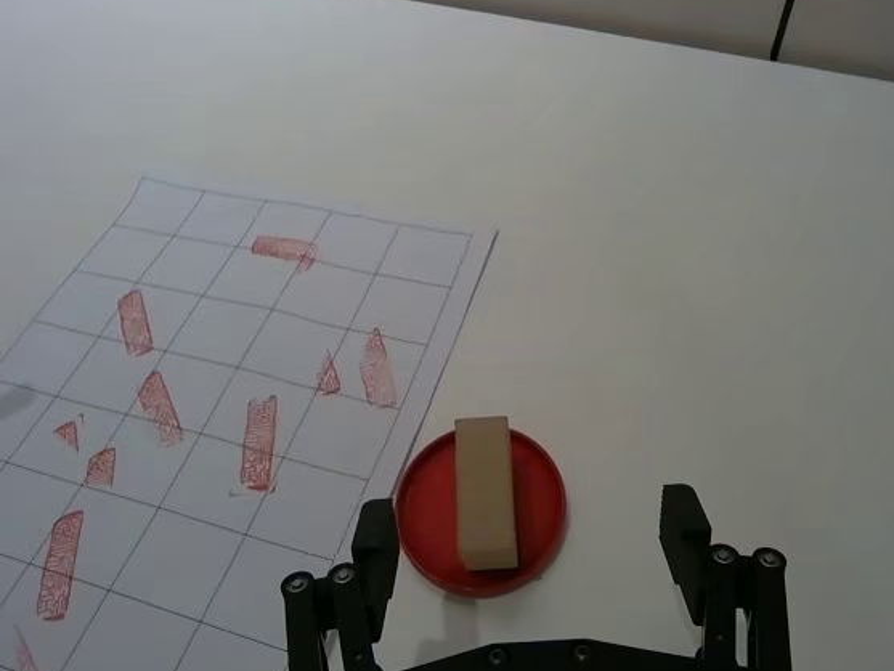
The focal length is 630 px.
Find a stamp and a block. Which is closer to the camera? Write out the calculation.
Stamp: pixel (55, 585), depth ≈ 23.9 cm
Block: pixel (487, 520), depth ≈ 20.4 cm
Comparison: 20.4 < 23.9
Closer to the camera: block
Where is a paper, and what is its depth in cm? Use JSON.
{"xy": [222, 381], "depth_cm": 28.1}
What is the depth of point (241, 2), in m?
0.42
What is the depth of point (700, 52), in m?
0.36
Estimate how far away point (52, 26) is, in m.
0.42
